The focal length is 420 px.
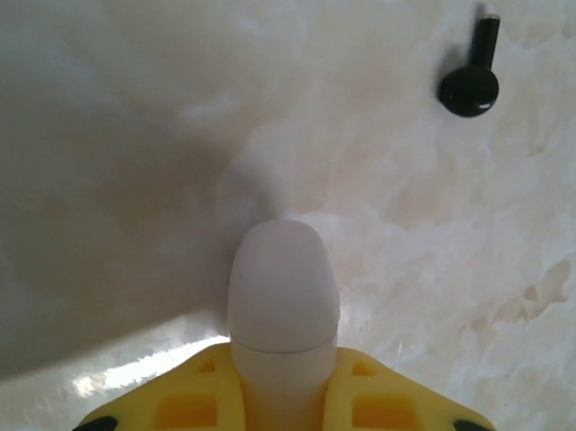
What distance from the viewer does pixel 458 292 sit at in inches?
6.54

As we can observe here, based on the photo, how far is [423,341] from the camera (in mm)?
162

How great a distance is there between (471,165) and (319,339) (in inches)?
4.17

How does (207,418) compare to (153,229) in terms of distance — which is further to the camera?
(153,229)

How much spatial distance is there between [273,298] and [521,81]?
0.444ft

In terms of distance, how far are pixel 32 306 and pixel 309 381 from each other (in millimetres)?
61

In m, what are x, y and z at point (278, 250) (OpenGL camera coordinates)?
(-0.002, -0.007, -0.078)

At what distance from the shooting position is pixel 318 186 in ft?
0.39

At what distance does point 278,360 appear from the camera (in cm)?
7.1

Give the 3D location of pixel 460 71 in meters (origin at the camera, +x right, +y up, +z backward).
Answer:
(0.053, 0.044, -0.128)

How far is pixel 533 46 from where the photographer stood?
0.15 m

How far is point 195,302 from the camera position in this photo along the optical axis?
0.350 ft

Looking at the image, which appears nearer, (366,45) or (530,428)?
(366,45)

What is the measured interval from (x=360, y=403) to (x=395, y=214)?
0.08 metres

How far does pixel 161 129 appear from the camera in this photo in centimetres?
9.2

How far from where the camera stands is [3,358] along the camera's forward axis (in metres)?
0.09

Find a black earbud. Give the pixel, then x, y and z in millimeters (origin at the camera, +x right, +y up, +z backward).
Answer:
(469, 79), at (55, 41, -127)

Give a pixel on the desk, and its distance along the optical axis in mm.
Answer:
(108, 124), 86 mm

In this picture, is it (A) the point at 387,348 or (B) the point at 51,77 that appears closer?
(B) the point at 51,77
